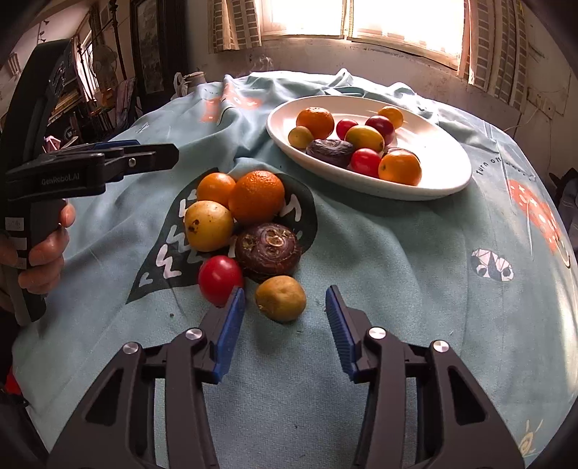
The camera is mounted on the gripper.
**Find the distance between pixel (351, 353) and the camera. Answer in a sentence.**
It's 70 mm away.

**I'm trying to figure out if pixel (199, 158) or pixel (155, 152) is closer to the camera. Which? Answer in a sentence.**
Pixel (155, 152) is closer.

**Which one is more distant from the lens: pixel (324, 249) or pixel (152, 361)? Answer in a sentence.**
Pixel (324, 249) is further away.

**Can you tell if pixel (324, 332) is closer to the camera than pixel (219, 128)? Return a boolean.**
True

